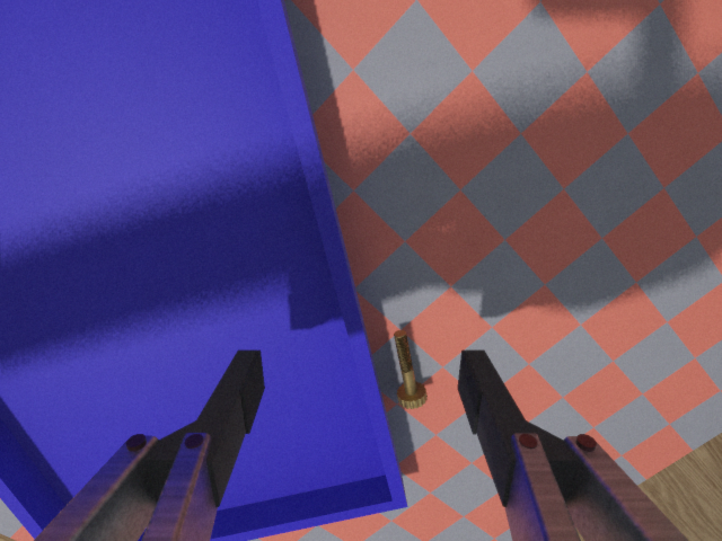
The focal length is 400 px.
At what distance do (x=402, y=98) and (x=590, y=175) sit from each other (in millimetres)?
85

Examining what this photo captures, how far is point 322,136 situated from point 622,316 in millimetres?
164

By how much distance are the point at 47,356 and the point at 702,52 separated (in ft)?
0.970

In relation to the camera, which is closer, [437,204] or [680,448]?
[437,204]

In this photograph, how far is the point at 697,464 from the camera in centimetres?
158.0

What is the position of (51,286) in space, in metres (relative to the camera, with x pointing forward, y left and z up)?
(0.167, 0.129, -0.007)

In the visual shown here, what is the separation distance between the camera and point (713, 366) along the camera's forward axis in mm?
211

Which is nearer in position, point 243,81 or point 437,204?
point 243,81

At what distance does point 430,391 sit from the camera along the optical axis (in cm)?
20.5

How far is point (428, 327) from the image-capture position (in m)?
0.190

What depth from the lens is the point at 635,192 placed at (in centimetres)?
17.1

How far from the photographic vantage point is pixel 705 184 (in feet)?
0.563

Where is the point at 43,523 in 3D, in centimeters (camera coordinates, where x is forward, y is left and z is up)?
(20.0, 15.8, -12.6)

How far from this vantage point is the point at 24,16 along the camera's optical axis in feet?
0.430

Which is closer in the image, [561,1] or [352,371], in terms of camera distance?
[561,1]

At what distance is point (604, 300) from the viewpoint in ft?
0.626

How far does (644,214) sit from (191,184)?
190 mm
